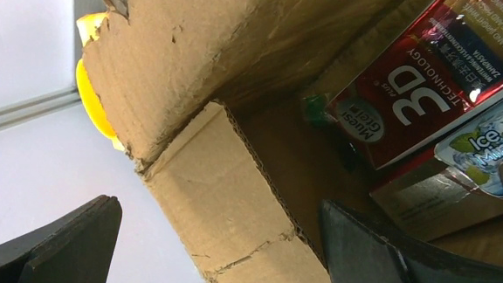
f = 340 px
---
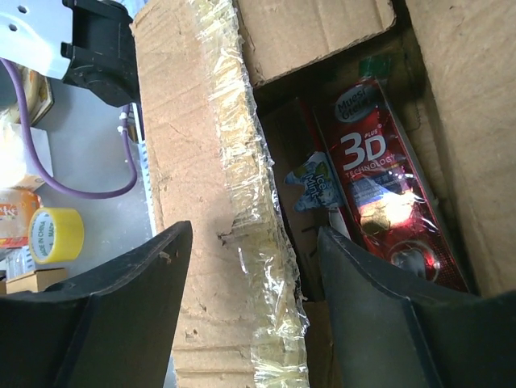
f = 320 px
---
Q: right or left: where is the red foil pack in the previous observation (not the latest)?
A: Right
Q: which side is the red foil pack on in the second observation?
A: Right
